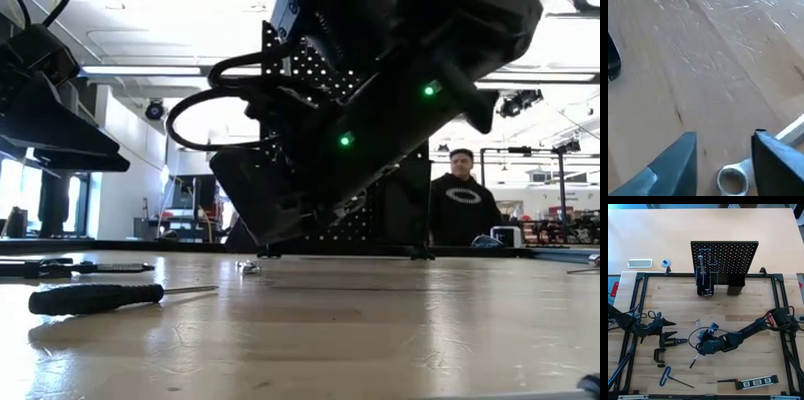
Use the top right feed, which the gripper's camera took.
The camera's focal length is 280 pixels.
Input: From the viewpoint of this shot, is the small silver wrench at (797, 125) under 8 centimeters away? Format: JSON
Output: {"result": false}
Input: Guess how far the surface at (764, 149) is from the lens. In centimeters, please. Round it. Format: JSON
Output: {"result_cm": 9}
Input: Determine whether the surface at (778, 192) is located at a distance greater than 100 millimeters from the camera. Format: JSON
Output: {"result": false}
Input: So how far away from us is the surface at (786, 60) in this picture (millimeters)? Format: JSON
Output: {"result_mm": 179}
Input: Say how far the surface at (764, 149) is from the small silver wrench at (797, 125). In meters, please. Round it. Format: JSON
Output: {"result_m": 0.07}
